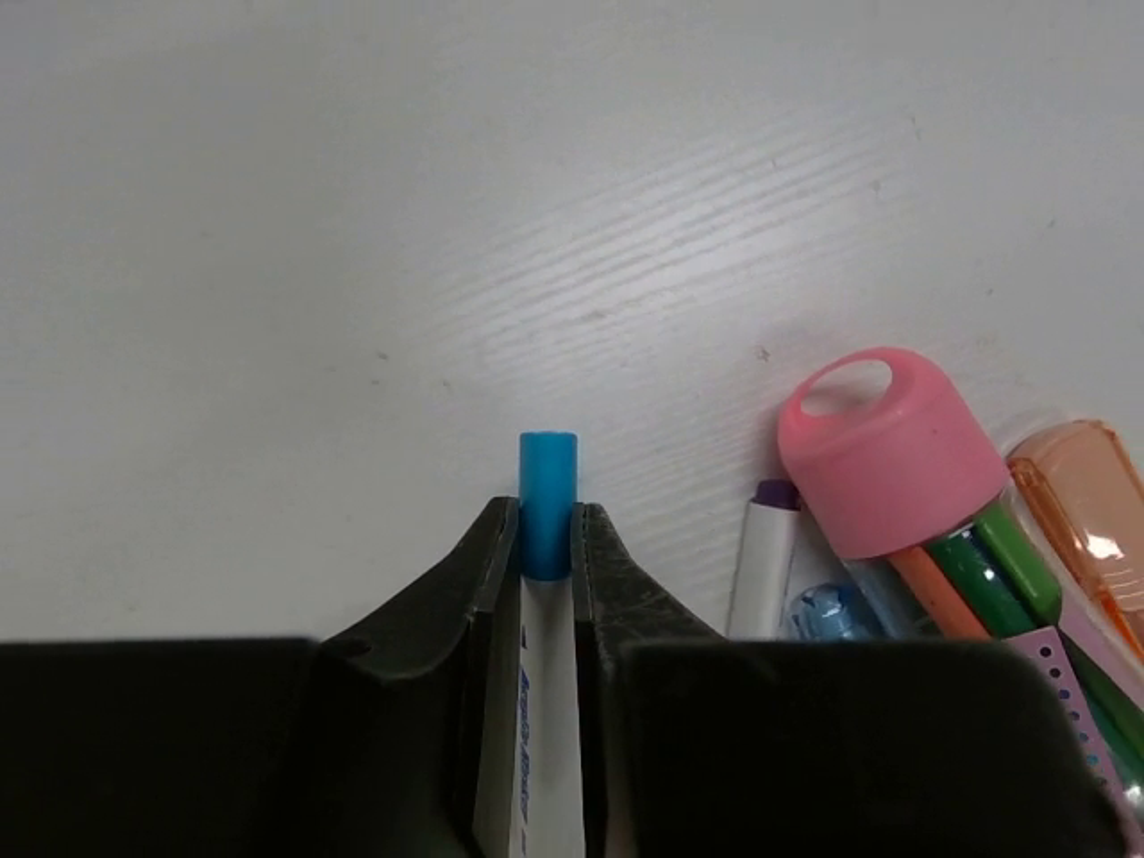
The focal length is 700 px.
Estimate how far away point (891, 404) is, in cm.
15.0
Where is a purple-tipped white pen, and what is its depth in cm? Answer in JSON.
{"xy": [767, 535], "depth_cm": 18.3}
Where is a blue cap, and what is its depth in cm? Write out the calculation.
Position in the image: (547, 472)
Edge pixels: (547, 431), (547, 581)
Size in pixels = 581 − 431 = 150 px
Actual size ≈ 3.1 cm
Distance = focal length × actual size / size in pixels = 700 × 3.1 / 150 = 14.5 cm
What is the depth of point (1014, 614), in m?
0.147
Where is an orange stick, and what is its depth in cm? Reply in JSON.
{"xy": [1082, 490], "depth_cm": 17.3}
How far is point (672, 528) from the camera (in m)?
0.185
